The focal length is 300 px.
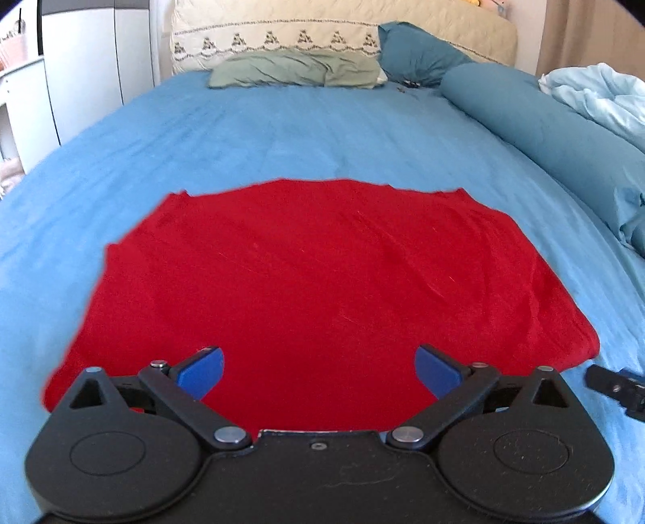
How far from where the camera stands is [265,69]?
873 mm

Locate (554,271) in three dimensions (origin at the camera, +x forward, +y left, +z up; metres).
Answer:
(0.272, -0.276, 0.011)

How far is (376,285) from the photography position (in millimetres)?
237

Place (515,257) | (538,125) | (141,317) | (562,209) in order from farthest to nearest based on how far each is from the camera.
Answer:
(538,125), (562,209), (515,257), (141,317)

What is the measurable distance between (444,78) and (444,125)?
17.31 inches

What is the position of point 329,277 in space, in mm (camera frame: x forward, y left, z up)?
(241, -8, 3)

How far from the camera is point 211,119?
1.862 ft

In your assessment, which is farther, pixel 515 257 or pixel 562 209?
pixel 562 209

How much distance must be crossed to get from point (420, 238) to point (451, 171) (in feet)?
0.752

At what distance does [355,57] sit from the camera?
35.46 inches

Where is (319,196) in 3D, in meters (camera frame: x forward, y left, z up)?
(0.336, 0.000, 0.098)

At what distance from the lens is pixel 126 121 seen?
1.924ft

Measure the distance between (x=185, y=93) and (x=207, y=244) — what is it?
2.896ft

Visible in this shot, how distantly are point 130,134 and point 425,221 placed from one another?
2.097 ft

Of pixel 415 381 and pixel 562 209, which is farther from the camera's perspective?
pixel 562 209

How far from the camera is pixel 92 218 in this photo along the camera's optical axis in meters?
0.295

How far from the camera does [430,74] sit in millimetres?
1005

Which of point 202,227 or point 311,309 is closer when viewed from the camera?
point 311,309

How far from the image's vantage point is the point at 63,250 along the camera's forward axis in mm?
251

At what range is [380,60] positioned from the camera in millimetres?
1058

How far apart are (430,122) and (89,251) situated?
0.746m

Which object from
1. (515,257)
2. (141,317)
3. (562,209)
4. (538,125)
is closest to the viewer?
(141,317)

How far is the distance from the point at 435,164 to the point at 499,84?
50.0 centimetres
